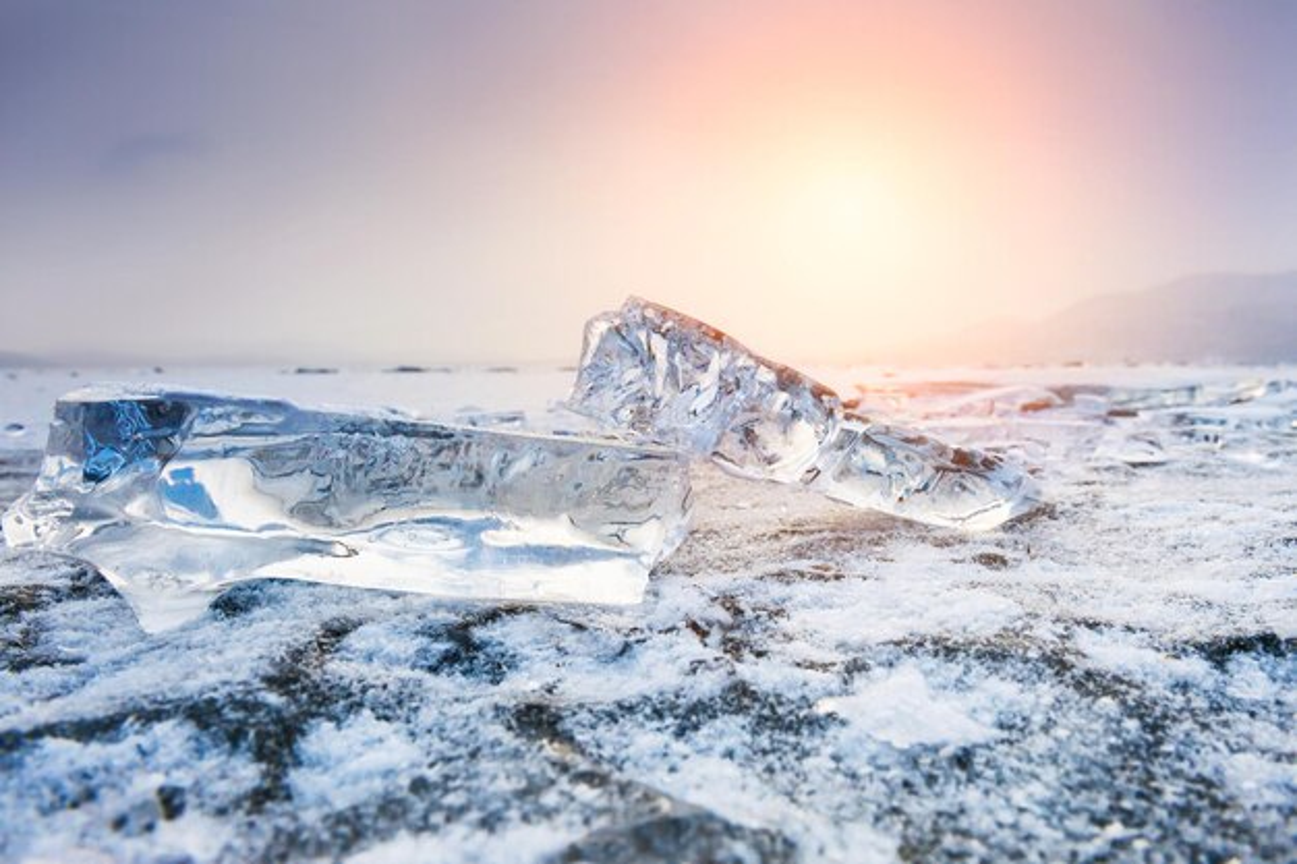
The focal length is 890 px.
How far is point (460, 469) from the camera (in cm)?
53.4
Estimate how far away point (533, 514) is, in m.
0.538
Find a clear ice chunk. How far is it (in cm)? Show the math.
Pixel: (780, 423)
Edge pixels: (585, 349), (1024, 510)
Apparent span = √((1024 - 585)² + (510 - 349)²) = 468 px
Physical span ≈ 35.0 cm
Depth = focal length · physical span / apparent span = 890 · 35.0 / 468 = 66.6 cm
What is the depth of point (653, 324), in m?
0.673
